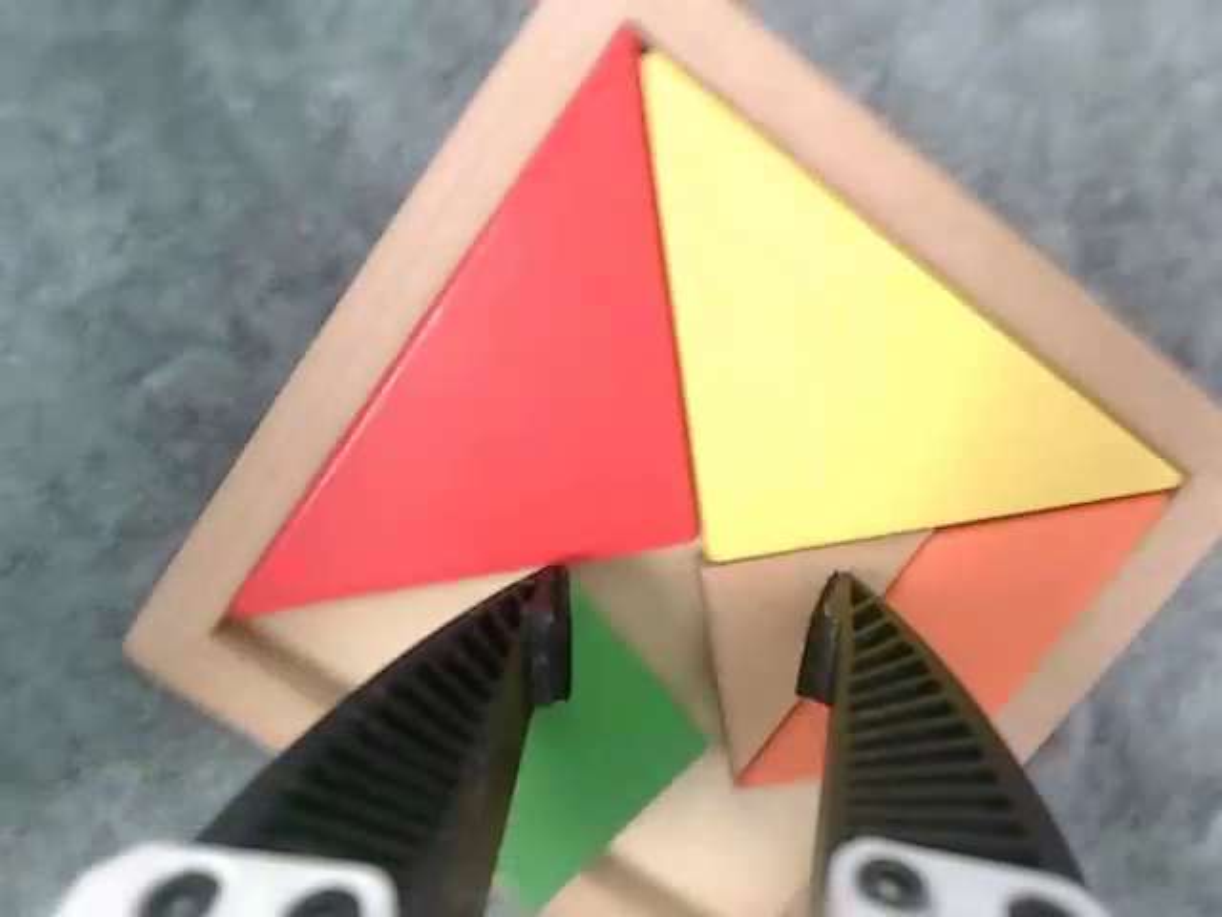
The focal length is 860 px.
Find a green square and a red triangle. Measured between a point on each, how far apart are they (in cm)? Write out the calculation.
Green square: at (604, 749), depth ≈ 13.3 cm
Red triangle: at (520, 440), depth ≈ 12.0 cm
Difference across the image ≈ 4.9 cm
Depth difference = 13.3 - 12.0 = 1.3 cm
Total distance = √(difference across the image² + depth difference²) = √(4.9² + 1.3²) = 5.1 cm
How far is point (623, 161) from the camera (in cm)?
11.3
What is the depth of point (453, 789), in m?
0.087
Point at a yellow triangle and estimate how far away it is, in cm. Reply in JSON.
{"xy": [863, 409], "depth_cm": 12.0}
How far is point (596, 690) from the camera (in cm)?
13.0
